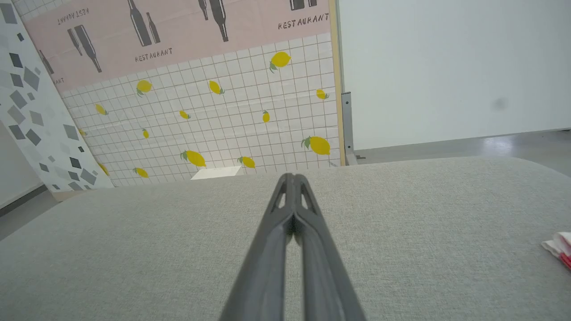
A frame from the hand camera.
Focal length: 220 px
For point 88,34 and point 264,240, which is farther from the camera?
point 88,34
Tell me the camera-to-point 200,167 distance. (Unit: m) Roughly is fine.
1.09
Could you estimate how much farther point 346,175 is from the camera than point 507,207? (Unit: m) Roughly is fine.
0.14
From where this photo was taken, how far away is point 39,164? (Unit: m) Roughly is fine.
1.23
